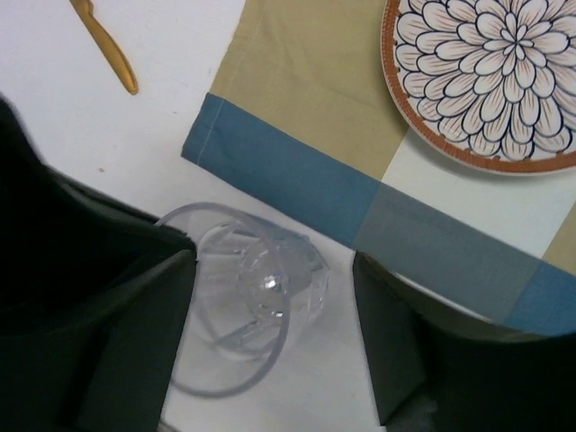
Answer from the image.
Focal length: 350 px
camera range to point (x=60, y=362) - 6.3 centimetres
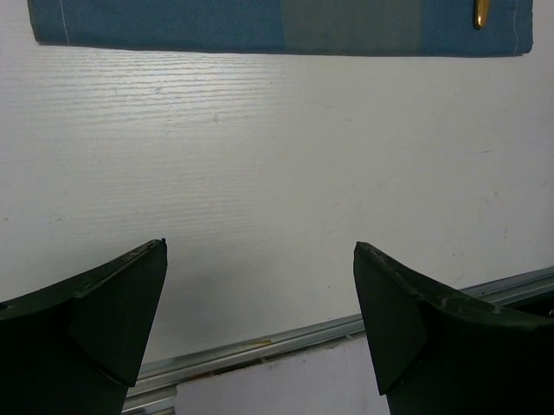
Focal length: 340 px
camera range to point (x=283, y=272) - 32.0 centimetres
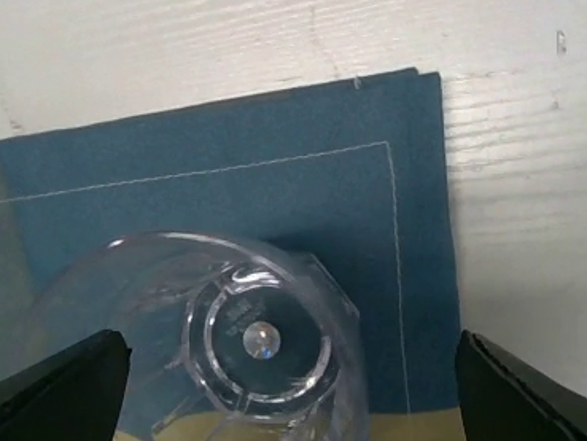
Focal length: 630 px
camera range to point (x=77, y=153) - 23.2 centimetres
